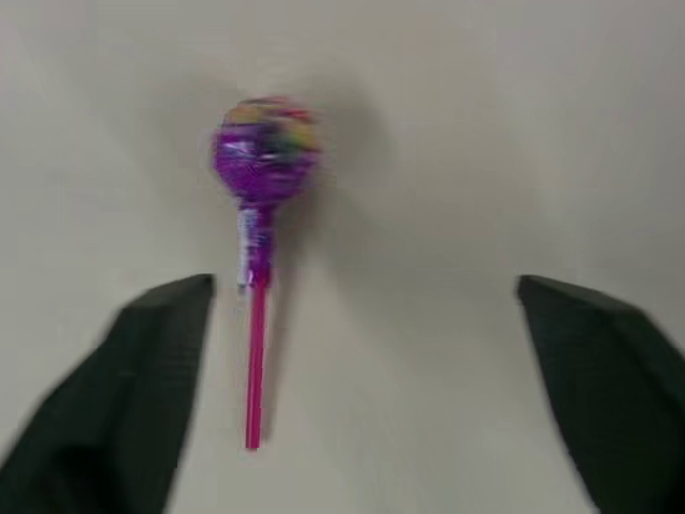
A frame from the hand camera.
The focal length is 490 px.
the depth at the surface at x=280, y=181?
Somewhere near 11.3 cm.
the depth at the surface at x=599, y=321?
Somewhere near 7.6 cm.
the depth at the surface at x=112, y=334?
Somewhere near 7.0 cm.
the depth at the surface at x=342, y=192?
Somewhere near 13.0 cm.
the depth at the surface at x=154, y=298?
Somewhere near 8.1 cm.
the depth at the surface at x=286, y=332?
Somewhere near 13.4 cm.
